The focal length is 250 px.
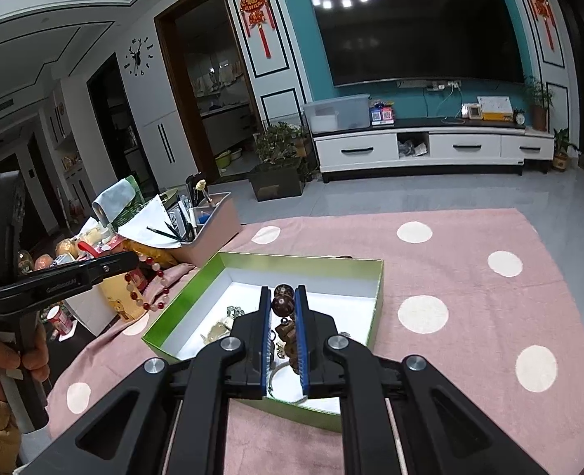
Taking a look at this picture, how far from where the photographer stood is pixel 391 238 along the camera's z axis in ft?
1.53

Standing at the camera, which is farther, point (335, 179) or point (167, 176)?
point (167, 176)

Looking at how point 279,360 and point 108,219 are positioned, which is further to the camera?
point 108,219

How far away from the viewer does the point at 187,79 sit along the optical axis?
89.19 inches

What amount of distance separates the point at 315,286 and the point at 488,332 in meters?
0.27

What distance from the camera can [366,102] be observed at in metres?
1.50

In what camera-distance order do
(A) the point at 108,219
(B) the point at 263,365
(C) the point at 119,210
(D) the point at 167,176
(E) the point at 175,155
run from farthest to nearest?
(D) the point at 167,176 > (E) the point at 175,155 > (C) the point at 119,210 > (A) the point at 108,219 > (B) the point at 263,365

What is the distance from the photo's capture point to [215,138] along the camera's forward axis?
10.070ft

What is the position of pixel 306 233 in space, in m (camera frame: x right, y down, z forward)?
(0.031, -0.008, 0.551)

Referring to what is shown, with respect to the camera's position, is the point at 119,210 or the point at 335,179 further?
the point at 335,179

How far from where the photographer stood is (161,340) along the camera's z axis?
1.017ft

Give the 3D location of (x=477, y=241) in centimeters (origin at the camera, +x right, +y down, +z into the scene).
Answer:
(34.8, 1.1, 38.4)

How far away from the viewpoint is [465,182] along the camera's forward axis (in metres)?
1.46

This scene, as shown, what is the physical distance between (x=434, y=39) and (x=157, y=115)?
2851mm

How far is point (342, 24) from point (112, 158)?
3580mm

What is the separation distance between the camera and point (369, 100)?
1.49 meters

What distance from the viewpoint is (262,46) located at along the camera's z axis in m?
1.68

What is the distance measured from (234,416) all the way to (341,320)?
19.2cm

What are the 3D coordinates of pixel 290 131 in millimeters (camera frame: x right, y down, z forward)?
(-5, -845, 1910)

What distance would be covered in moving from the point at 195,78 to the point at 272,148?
279.5cm

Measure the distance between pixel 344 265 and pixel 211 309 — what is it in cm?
23.8

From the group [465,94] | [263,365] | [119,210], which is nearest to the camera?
[263,365]

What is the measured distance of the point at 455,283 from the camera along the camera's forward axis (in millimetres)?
329
